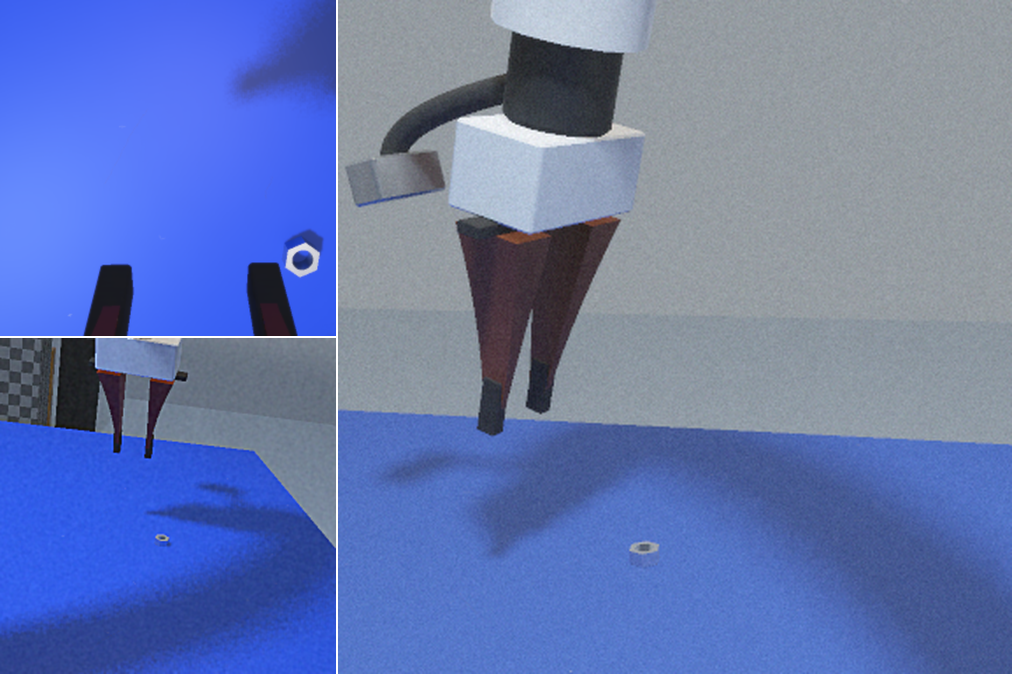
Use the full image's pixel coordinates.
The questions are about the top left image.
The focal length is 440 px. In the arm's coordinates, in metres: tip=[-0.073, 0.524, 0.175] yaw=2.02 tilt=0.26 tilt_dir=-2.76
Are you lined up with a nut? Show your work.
Nut: pixel (305, 264)
Going straight down, the gripper lands at: (186, 177)
Offset right in the picture ~ 0.060 m
Offset up in the picture ~ -0.046 m
Picture right, in the arm's axes = (cos(yaw), sin(yaw)) = (cos(2.02), sin(2.02)) = (-0.434, 0.901)
Picture up, in the arm's axes = (-sin(yaw), cos(yaw)) = (-0.901, -0.434)
Move = offset right * picture right + offset up * picture up = 0.060 * (-0.434, 0.901) + (-0.046) * (-0.901, -0.434) = (0.015, 0.074) m
Goal = tip + move = (-0.073, 0.524) + (0.015, 0.074) = (-0.058, 0.598) m
Length of the move = sqrt(0.015**2 + 0.074**2) = 0.076 m
Lined up (within 0.02 m)? 0.076 >= 0.02, so no
